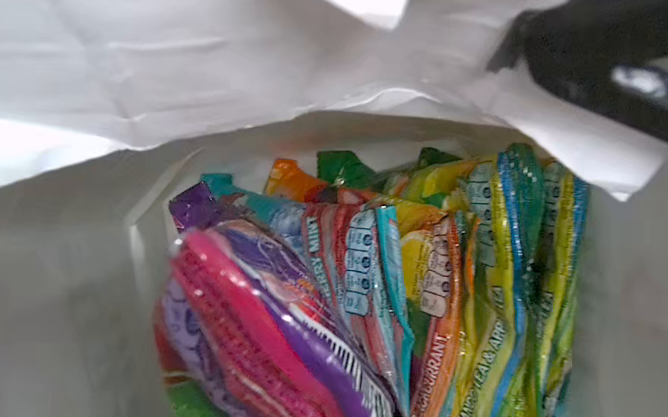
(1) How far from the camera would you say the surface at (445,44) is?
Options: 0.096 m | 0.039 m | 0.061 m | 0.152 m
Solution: 0.096 m
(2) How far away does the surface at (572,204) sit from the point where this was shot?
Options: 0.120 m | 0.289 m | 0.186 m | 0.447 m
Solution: 0.186 m
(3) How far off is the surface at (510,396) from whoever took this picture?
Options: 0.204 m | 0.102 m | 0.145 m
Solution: 0.204 m
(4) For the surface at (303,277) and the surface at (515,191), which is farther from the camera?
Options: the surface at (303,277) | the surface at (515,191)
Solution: the surface at (515,191)
